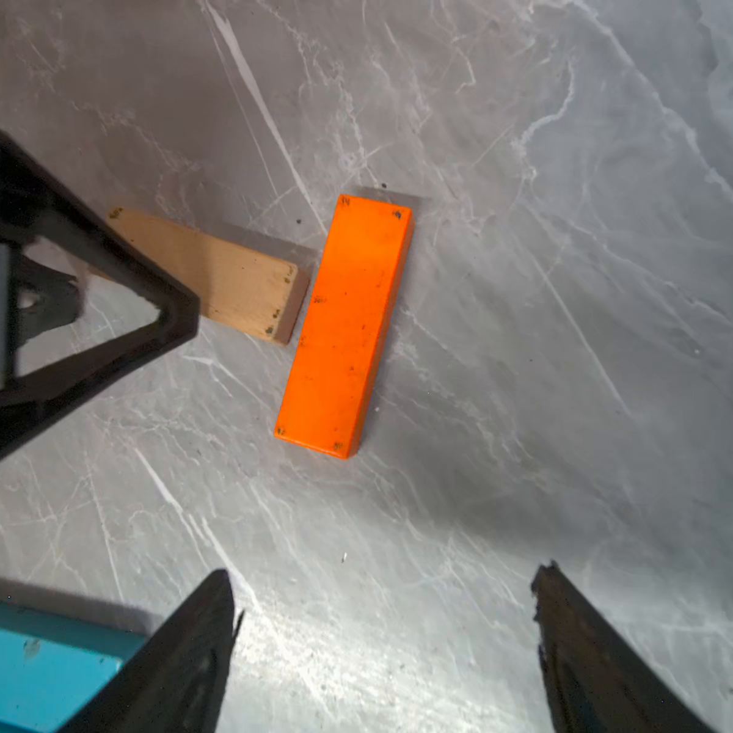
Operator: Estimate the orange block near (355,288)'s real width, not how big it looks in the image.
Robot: 30 mm.
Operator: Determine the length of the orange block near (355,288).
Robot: 88 mm.
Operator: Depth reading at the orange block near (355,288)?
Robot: 152 mm.
